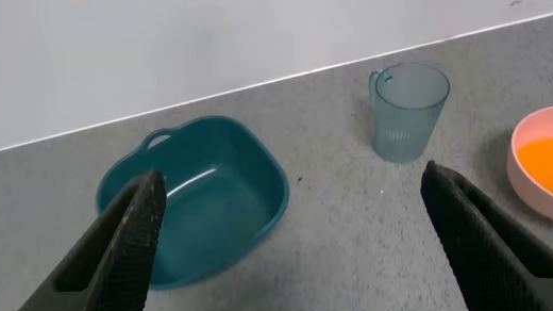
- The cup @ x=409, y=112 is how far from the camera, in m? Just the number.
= 0.387
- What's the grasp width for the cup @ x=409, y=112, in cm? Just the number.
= 7.6
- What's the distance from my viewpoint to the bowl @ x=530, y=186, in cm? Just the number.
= 35.7
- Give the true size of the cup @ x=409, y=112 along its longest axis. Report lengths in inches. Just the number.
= 5.0
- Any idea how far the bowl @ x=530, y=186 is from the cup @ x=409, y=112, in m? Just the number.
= 0.145
